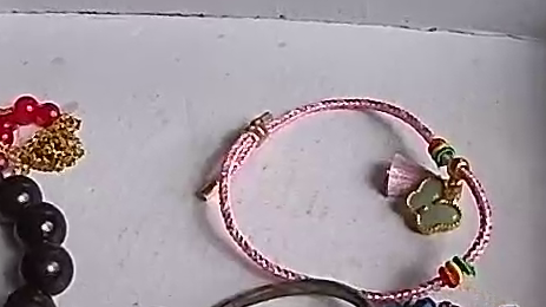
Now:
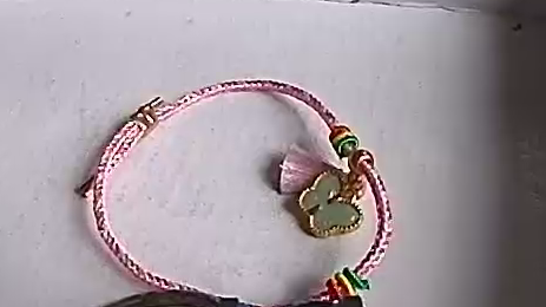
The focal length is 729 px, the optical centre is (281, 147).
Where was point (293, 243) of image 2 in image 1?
[403, 239]
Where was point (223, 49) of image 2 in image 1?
[318, 70]
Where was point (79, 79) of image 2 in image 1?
[184, 95]
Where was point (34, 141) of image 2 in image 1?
[148, 150]
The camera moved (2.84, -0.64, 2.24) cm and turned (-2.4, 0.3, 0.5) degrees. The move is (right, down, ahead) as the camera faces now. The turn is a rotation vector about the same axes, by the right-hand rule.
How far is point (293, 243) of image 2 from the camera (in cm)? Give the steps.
Same point in image 1: (403, 239)
Lens distortion: small
With the camera's turn undone = (403, 239) rotated by (2.4, -0.3, -0.5) degrees = (399, 207)
Disparity in x = 399 - 293 = 106 px
Pixels from centre = 399 - 281 = 118 px
Depth = (focal length * move right - pixels from centre * move ahead) / disparity = (729 * 2.84 - 118 * 2.24) / 106 = (2070.36 - 264.32) / 106 = 1806.04 / 106 = 17.0 cm
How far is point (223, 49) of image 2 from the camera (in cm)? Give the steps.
Same point in image 1: (318, 70)
Lens distortion: small
With the camera's turn undone = (318, 70) rotated by (2.4, -0.3, -0.5) degrees = (314, 39)
Disparity in x = 314 - 223 = 91 px
Pixels from centre = 314 - 281 = 33 px
Depth = (focal length * move right - pixels from centre * move ahead) / disparity = (729 * 2.84 - 33 * 2.24) / 91 = (2070.36 - 73.92) / 91 = 1996.44 / 91 = 21.9 cm
